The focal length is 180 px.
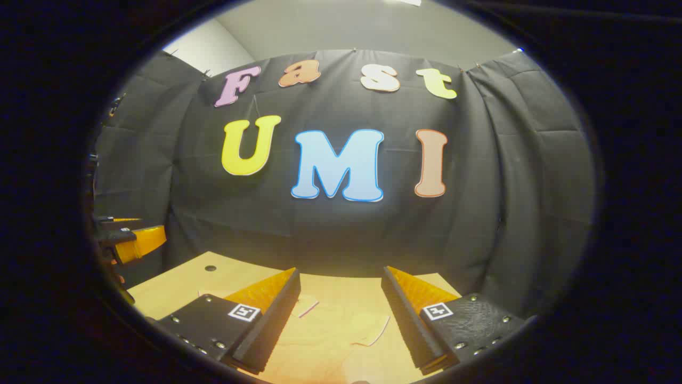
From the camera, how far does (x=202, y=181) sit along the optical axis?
0.64 metres

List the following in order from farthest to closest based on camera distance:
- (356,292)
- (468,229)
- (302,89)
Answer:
(302,89), (468,229), (356,292)

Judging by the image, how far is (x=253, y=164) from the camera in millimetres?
668

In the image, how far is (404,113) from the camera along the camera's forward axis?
0.65 m

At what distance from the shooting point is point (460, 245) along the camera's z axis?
0.60 m

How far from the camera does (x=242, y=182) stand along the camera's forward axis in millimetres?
659

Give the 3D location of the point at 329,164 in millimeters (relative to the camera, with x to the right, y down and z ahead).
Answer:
(-48, -140, 643)

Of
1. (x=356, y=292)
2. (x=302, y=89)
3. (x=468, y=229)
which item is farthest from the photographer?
(x=302, y=89)

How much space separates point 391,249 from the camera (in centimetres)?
64.1

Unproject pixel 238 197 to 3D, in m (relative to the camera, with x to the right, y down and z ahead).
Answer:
(-0.458, 0.007, 0.657)

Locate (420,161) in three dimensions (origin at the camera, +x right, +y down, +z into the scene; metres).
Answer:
(0.317, -0.161, 0.630)

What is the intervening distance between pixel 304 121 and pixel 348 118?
0.635 feet

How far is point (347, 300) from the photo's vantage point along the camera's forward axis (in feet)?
1.55

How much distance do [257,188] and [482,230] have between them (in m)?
1.05

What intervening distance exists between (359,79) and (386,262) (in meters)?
0.99

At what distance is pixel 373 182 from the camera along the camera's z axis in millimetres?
633

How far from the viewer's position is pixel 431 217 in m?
0.62

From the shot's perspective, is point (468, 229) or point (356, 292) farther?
point (468, 229)

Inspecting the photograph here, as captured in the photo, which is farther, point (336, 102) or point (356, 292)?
point (336, 102)

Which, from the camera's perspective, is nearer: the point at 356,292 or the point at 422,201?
the point at 356,292

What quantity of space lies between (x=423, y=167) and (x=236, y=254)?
936 mm

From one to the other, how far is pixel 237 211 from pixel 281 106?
0.60 m
